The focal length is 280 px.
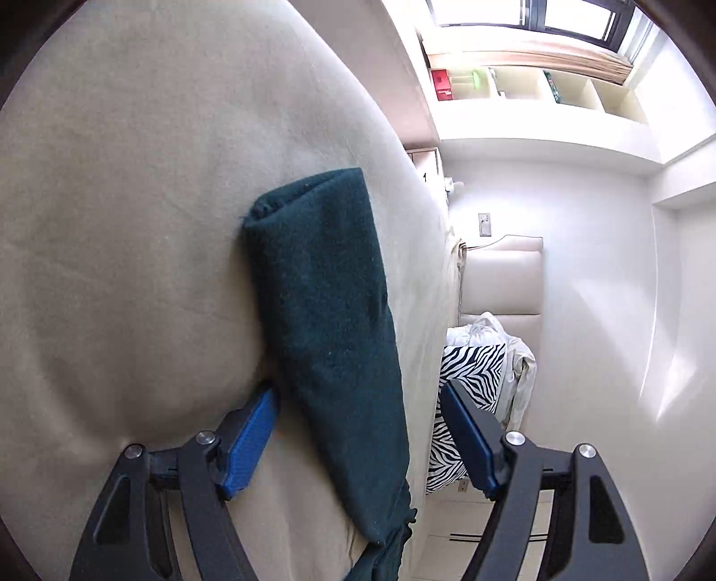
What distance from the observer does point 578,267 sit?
1644 millimetres

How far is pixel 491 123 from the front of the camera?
54.86 inches

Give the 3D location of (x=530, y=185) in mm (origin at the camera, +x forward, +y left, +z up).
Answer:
(1702, -1356, 979)

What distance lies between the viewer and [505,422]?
99.1 cm

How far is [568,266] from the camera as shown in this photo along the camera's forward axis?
167.4cm

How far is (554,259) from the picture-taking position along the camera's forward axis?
1.711m

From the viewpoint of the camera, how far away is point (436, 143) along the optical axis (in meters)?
1.506

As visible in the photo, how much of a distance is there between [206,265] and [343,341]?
0.078 metres

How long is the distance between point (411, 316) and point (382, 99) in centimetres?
126.3

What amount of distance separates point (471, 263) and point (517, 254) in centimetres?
36.5

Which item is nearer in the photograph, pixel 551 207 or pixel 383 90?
pixel 383 90

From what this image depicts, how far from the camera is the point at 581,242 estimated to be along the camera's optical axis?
160.8cm

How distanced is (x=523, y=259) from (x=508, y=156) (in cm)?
84.2

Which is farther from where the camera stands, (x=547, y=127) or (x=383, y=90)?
(x=547, y=127)

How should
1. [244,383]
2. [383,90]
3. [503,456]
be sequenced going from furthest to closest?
[383,90], [244,383], [503,456]

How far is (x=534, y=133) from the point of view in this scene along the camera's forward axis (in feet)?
4.234

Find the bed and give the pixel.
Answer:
(134, 224)

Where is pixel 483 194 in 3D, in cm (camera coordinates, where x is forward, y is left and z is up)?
(184.6, -96.8, 89.6)
